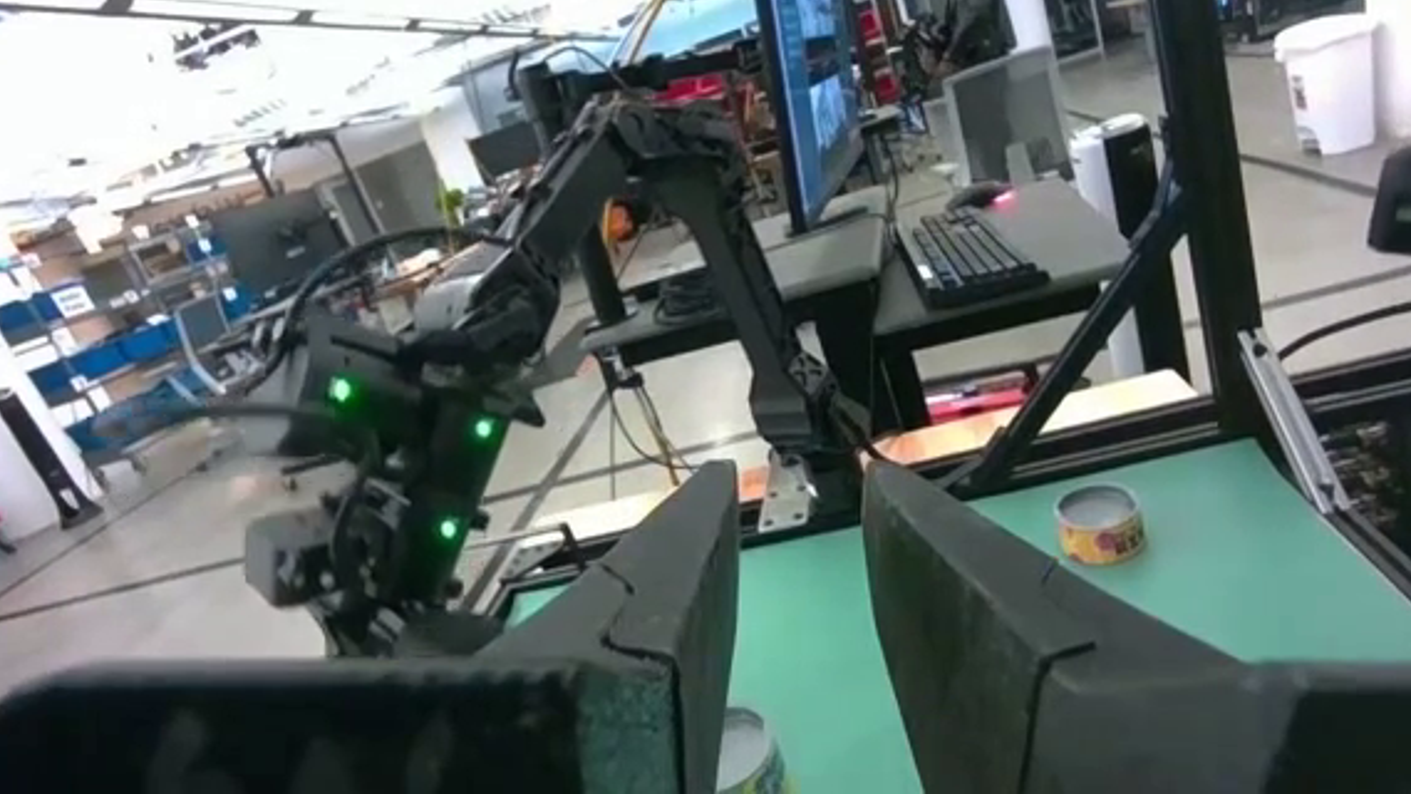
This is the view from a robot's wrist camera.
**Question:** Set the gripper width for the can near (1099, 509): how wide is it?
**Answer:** 5.8 centimetres

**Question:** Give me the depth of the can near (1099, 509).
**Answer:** 63.8 centimetres

